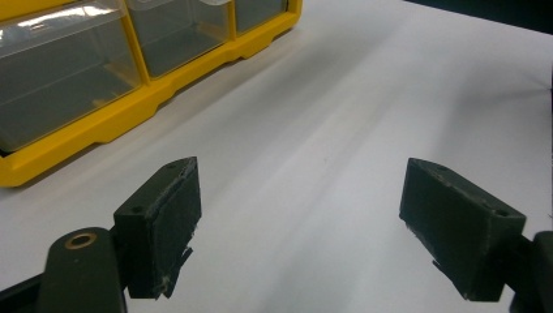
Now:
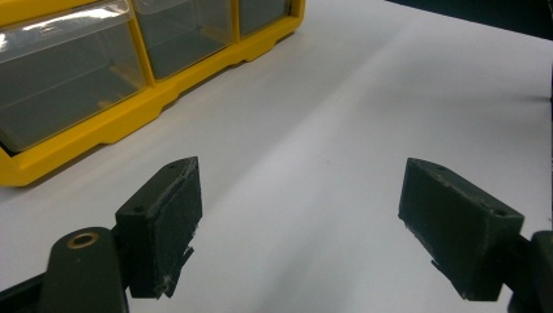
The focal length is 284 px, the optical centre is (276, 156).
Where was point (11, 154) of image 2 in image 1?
[3, 154]
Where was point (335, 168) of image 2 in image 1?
[334, 166]
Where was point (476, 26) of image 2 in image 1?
[476, 21]
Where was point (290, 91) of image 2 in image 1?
[288, 88]
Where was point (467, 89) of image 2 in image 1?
[467, 84]
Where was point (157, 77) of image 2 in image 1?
[152, 75]
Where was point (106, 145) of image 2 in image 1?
[100, 144]
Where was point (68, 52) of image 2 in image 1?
[60, 50]
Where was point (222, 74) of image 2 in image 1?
[219, 72]
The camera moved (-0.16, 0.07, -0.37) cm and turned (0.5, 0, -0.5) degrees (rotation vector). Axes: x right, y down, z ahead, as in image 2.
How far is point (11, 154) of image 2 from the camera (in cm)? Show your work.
Same point in image 1: (3, 154)
Lens distortion: small
Without the rotation = (3, 154) rotated by (-0.5, 0, 0.5) degrees = (3, 154)
Parallax in x = 3 - 11 = -8 px, too small to triangulate
Estimated depth ≈ 20.6 cm
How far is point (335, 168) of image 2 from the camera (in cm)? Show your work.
Same point in image 1: (334, 166)
Lens distortion: small
Without the rotation = (334, 166) rotated by (-0.5, 0, 0.5) degrees = (334, 169)
Parallax in x = 334 - 335 = -1 px, too small to triangulate
Estimated depth ≈ 24.9 cm
